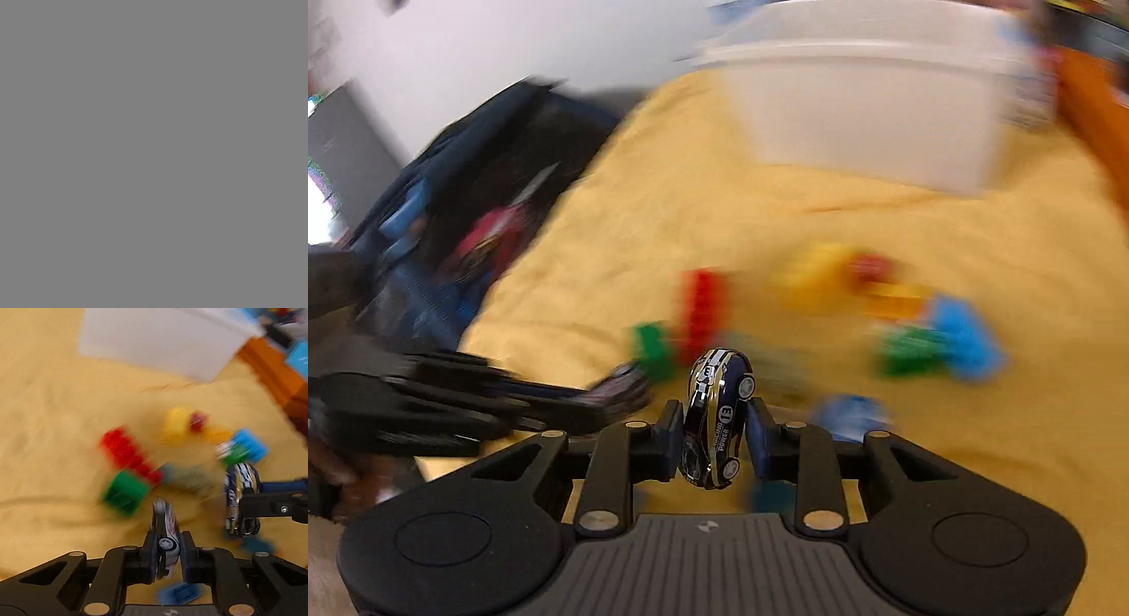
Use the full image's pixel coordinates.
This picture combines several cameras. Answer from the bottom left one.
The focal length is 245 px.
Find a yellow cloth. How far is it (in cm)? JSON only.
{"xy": [4, 413], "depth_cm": 20.7}
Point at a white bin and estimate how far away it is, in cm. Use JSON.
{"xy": [158, 321], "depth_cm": 28.3}
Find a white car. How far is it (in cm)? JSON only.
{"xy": [167, 534], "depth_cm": 14.0}
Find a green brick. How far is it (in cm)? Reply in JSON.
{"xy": [124, 491], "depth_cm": 19.7}
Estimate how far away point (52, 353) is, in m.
0.285
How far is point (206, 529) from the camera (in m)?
0.237
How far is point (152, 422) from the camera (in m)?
0.288
